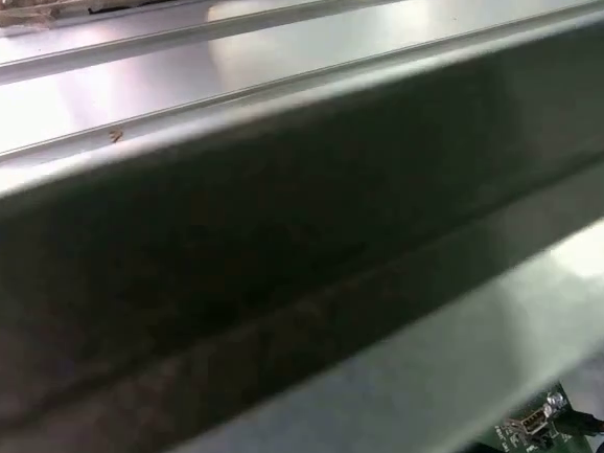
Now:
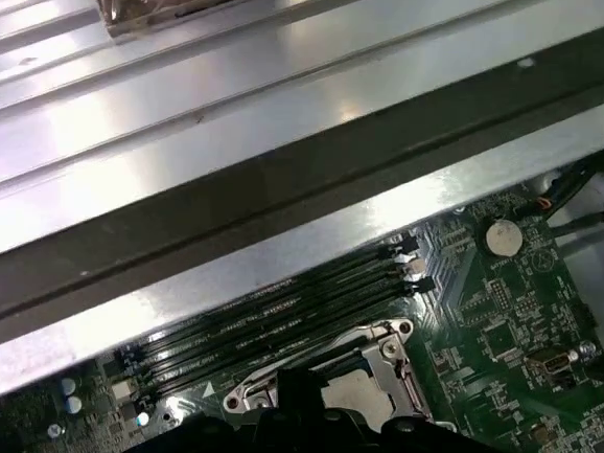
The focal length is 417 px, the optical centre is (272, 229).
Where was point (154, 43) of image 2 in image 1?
[59, 40]
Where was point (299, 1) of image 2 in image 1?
[237, 14]
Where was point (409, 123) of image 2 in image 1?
on the gripper
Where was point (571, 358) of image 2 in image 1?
[546, 413]
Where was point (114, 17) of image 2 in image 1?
[5, 0]
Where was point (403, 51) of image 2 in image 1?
[350, 77]
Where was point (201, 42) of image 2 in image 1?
[120, 45]
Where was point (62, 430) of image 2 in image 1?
out of view
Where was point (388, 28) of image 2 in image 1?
[333, 52]
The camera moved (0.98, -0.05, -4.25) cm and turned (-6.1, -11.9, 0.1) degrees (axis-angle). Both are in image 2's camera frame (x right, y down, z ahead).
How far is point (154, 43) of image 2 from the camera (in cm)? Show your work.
Match in image 1: (59, 40)
Lens distortion: small
Corrected for the turn = (59, 40) rotated by (6.1, 11.9, -0.1) degrees = (151, 2)
Parallax in y = 2 − 43 = -41 px
Pixels from centre = 2 − 229 = -227 px
Depth = (focal length × move down − pixels from centre × move ahead) / parallax = (417 × (-0.05) − (-227) × (-4.25)) / (-41) = (-20.85 − 964.75) / (-41) = -985.6 / (-41) = 24.0 cm
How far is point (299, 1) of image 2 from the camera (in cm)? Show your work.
Match in image 1: (237, 14)
Lens distortion: small
Corrected for the turn = (237, 14) rotated by (6.1, 11.9, -0.1) degrees = (324, -47)
Parallax in y = -47 − 1 = -48 px
Pixels from centre = -47 − 229 = -276 px
Depth = (focal length × move down − pixels from centre × move ahead) / parallax = (417 × (-0.05) − (-276) × (-4.25)) / (-48) = (-20.85 − 1173) / (-48) = -1193.85 / (-48) = 24.9 cm
